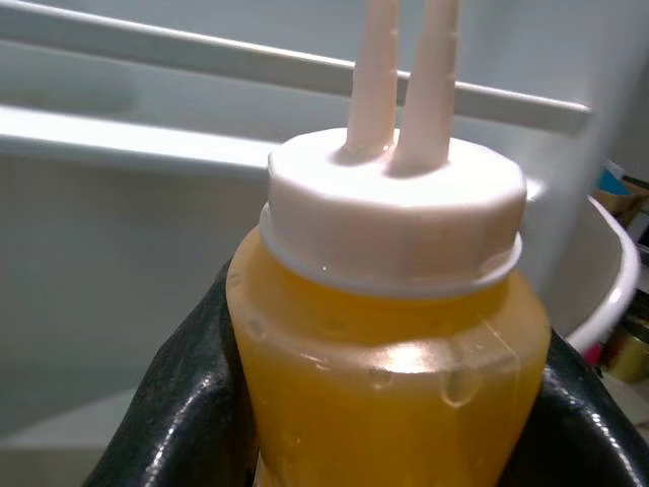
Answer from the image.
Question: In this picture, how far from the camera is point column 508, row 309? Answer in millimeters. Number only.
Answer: 61

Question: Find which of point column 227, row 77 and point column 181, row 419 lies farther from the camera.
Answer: point column 227, row 77

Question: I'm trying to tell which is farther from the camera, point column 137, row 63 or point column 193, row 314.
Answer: point column 137, row 63

